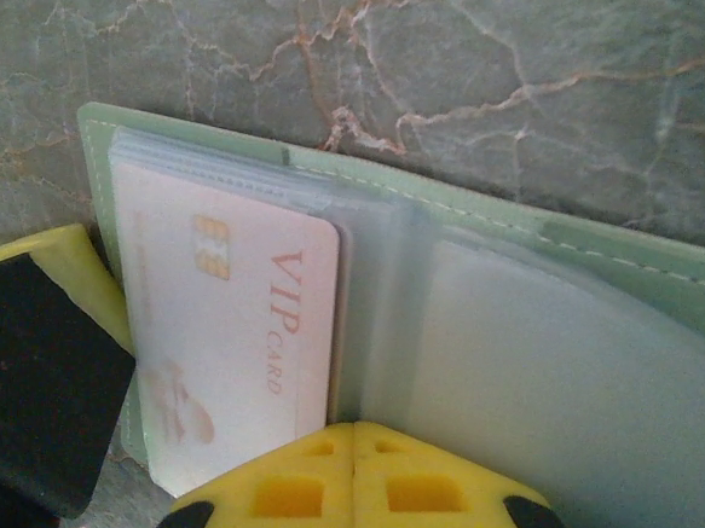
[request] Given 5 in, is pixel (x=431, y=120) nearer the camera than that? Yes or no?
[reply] Yes.
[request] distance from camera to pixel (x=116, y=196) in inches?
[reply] 4.1
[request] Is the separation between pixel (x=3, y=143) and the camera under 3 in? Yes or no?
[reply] No.
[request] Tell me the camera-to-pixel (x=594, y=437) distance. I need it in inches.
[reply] 2.7
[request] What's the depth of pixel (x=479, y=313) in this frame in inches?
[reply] 2.9
